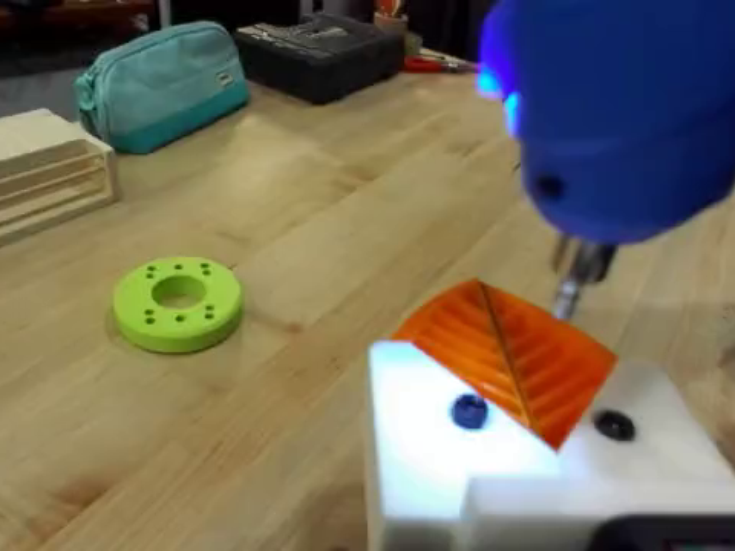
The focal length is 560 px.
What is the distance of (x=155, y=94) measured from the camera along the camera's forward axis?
1.905ft

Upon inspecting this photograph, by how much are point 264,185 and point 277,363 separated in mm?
246

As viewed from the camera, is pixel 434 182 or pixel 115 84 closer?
pixel 115 84

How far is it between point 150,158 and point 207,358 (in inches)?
11.80

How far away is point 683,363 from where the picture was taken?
43.7 centimetres

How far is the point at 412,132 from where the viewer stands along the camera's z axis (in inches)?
28.56

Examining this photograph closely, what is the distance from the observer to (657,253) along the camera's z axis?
56.3 centimetres

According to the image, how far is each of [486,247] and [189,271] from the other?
274 millimetres

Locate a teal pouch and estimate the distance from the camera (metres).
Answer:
[166,84], 0.592 metres

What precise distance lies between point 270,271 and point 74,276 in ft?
0.487

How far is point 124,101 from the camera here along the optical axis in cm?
55.2

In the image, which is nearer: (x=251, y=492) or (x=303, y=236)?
(x=251, y=492)

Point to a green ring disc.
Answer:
(178, 300)

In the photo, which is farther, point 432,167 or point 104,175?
point 432,167

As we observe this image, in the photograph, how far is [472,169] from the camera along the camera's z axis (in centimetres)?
66.1

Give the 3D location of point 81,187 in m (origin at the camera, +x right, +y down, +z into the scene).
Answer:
(-0.253, -0.078, 0.484)

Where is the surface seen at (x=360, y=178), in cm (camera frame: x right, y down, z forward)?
(-0.8, -10.5, 60.6)

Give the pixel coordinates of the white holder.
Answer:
(532, 458)

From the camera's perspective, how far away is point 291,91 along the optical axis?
0.763 m

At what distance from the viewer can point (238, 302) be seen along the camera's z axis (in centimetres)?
39.2
